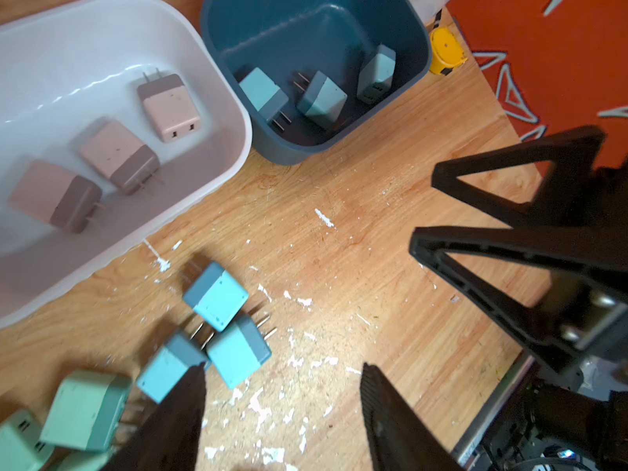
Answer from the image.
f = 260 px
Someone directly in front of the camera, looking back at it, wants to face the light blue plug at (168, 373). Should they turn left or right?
right

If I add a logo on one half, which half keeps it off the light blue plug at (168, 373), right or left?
right

